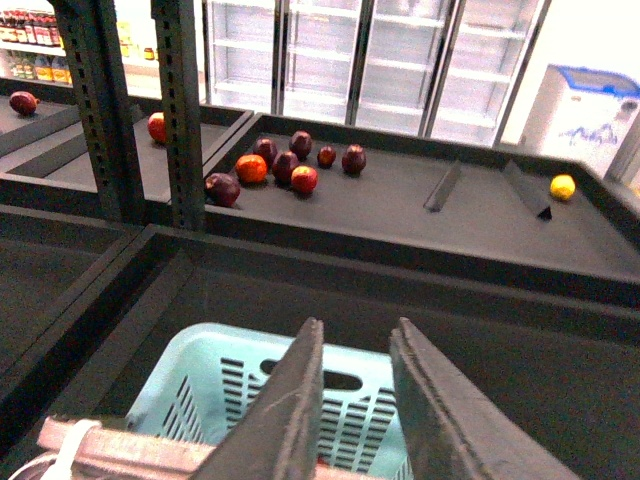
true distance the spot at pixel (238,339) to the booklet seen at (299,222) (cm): Not found.
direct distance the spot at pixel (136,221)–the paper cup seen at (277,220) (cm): No paper cup visible.
